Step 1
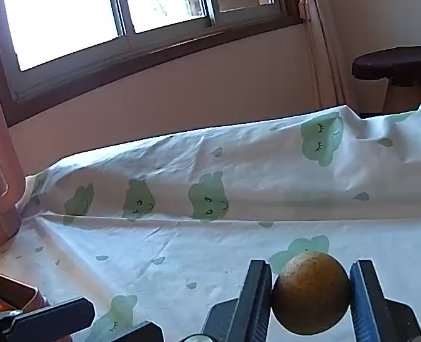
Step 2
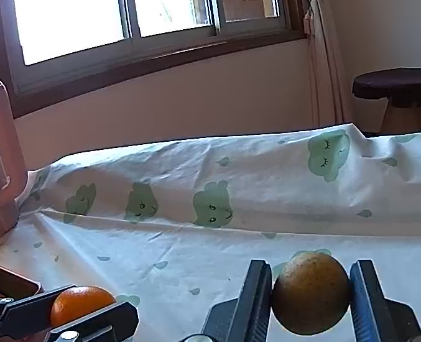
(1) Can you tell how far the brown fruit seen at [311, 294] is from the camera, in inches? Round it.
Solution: 4 inches
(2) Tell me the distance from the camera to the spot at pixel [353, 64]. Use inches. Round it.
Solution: 92 inches
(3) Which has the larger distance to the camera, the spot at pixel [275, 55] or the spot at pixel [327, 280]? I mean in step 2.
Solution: the spot at pixel [275, 55]
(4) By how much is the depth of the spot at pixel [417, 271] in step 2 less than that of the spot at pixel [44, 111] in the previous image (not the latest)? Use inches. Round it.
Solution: 39 inches
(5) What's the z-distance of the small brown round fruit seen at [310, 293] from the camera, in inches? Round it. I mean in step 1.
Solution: 4 inches
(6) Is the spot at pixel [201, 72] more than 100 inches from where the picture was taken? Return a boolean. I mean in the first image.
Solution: false
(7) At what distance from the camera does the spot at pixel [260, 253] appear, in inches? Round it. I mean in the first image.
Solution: 12 inches
